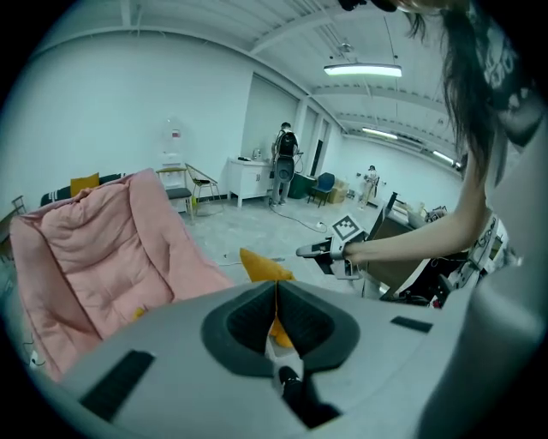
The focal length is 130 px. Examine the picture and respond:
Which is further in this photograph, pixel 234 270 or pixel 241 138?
pixel 241 138

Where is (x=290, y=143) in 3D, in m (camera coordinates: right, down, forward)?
(0.266, -1.153, 1.837)

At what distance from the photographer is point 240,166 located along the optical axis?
192.5 cm

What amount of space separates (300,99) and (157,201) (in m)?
3.789

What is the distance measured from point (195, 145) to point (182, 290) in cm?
204.1

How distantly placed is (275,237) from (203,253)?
124.4cm

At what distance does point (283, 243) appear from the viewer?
1.539 meters

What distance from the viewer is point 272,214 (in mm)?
2151

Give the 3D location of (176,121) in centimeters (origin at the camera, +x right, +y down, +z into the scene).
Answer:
(-127.2, -126.4, 121.0)

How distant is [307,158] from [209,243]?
3.785m

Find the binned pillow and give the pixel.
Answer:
(263, 263)

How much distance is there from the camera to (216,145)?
6.037ft

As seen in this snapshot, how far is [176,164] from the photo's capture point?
1.388 m

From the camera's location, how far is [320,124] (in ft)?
11.006

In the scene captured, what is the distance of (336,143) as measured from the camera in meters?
4.286

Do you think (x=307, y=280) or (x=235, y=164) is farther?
(x=235, y=164)

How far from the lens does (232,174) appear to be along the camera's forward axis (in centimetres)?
213.9

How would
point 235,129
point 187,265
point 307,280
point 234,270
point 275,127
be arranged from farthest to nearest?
1. point 275,127
2. point 235,129
3. point 234,270
4. point 307,280
5. point 187,265
